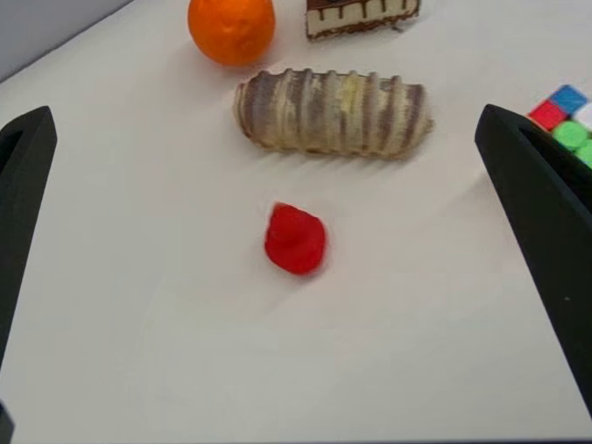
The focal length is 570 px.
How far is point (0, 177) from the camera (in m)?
0.097
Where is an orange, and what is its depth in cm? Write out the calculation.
Pixel: (232, 20)
Edge pixels: (187, 18), (274, 18)
Span in the image = 274 - 187 = 87 px
Real span ≈ 7.2 cm
Distance = focal length * real span / span in the image = 570 * 7.2 / 87 = 47.2 cm
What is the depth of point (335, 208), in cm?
43.5
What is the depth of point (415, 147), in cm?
44.1
